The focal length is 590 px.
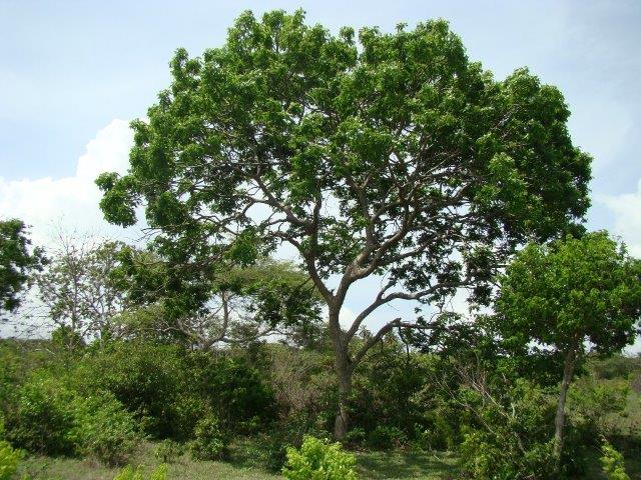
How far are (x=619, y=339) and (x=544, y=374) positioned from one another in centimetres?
145

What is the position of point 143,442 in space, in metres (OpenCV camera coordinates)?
(-3.67, 4.21, 12.19)

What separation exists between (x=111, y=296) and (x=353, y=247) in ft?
38.9

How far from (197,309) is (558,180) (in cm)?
884

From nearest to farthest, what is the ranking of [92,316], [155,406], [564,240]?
[564,240]
[155,406]
[92,316]

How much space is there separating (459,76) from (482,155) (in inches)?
70.6

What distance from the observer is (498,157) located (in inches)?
397

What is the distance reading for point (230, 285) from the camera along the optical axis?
14.6 metres

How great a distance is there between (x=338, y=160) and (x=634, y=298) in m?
5.59

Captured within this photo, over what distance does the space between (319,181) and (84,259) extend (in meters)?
13.7

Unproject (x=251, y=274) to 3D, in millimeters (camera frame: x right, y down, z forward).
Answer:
(-3061, 1541, 26172)

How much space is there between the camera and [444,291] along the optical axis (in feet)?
49.6

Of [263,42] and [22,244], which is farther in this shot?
[22,244]

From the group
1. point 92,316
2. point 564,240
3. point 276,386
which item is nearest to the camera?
point 564,240

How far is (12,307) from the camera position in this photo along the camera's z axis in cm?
2378

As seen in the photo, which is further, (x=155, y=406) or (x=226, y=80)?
(x=155, y=406)

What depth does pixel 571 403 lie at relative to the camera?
14.4 metres

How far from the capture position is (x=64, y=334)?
69.0ft

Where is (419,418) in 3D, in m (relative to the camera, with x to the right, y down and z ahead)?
(2.67, 4.84, 15.87)

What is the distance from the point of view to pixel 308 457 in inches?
246

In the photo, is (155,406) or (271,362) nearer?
(155,406)

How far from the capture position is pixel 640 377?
25109mm

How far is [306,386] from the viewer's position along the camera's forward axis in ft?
60.6
